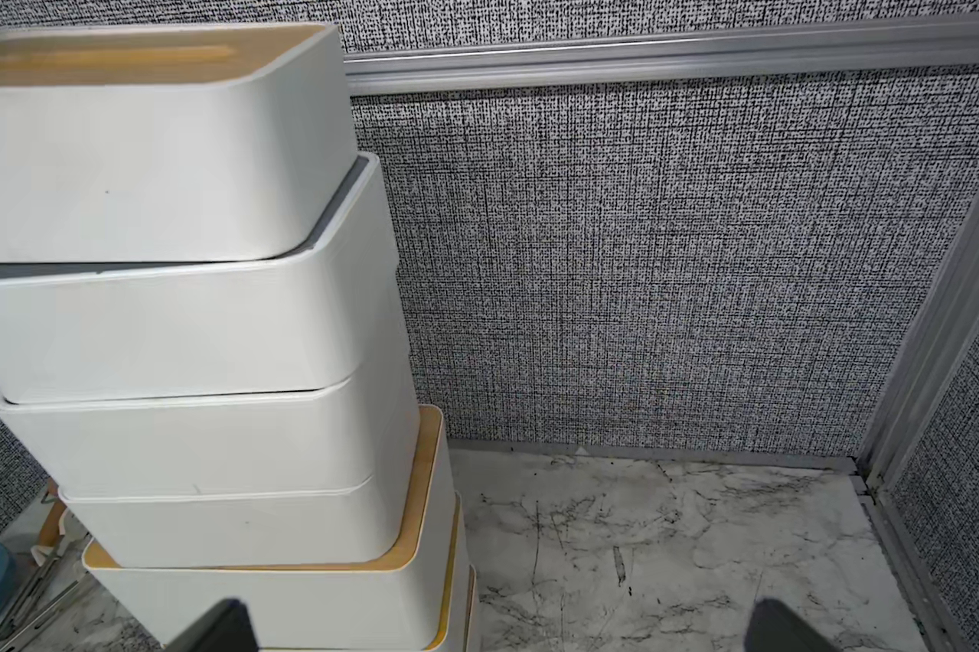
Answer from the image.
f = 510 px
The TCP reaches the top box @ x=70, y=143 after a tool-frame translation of 0.150 metres to the left, 0.066 metres up and 0.121 metres forward.
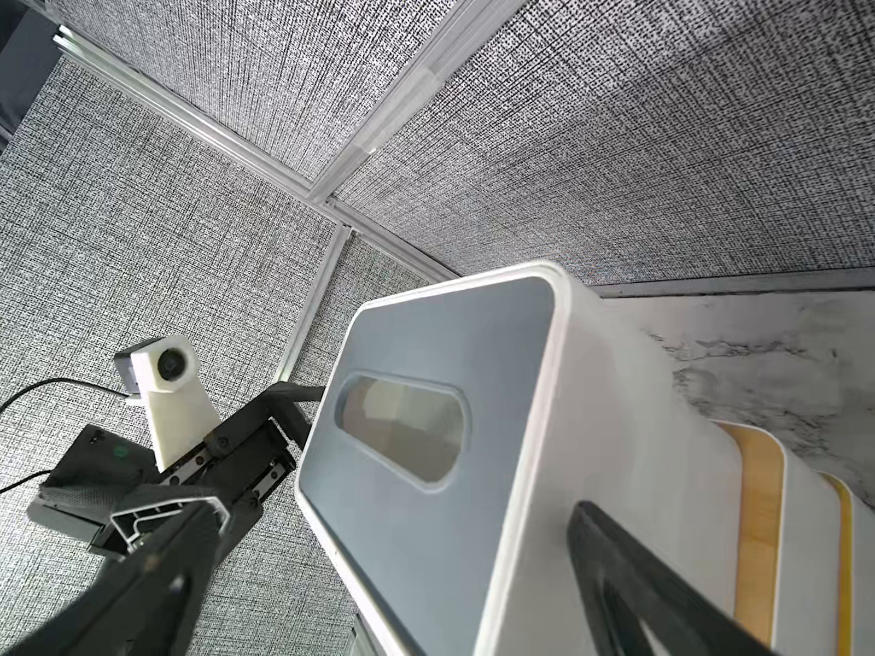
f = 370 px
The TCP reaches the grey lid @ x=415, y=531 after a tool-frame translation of 0.007 metres to the right, 0.031 metres down and 0.021 metres forward.
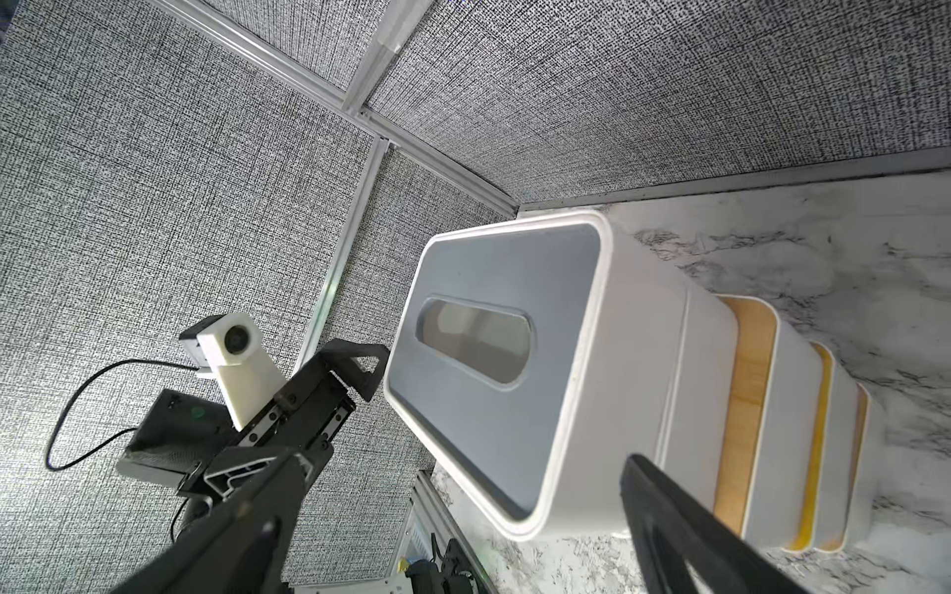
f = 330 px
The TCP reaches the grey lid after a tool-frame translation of 0.028 metres to the right, 0.021 metres up and 0.088 metres forward.
